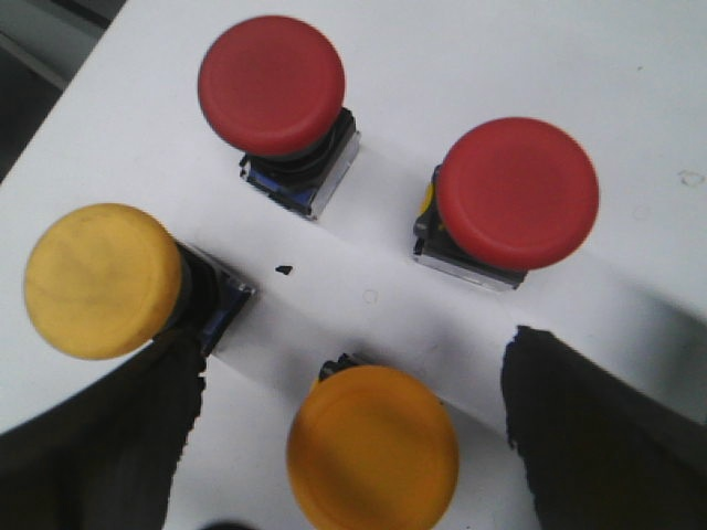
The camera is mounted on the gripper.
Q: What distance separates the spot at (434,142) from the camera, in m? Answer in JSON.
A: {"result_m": 0.211}
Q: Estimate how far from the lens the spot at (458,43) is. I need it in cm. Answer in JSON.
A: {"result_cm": 21.8}
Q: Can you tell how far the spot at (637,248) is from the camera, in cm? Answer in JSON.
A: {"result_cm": 20.0}
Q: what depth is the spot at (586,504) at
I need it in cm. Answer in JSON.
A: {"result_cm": 8.5}
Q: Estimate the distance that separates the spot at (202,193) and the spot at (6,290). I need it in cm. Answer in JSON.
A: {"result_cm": 8.3}
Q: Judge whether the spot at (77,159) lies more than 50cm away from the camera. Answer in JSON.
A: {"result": false}
